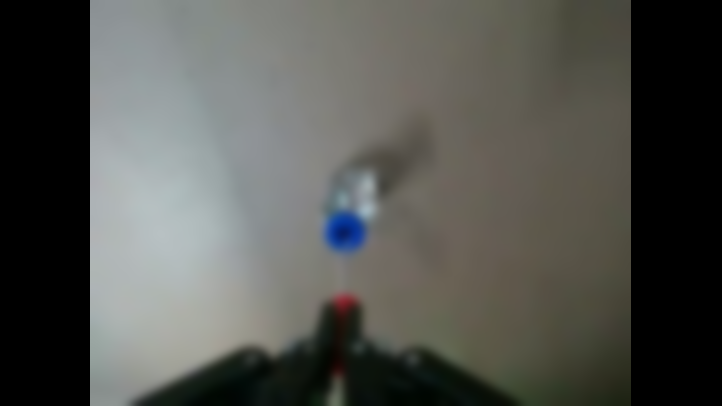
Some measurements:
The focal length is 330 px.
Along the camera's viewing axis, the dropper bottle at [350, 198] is 31 cm out.
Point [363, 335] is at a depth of 12 cm.
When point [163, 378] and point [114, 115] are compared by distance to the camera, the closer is point [114, 115].
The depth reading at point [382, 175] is 37 cm.
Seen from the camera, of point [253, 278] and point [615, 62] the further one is point [253, 278].
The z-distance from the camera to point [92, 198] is 39 cm.
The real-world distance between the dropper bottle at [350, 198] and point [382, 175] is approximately 7 cm.
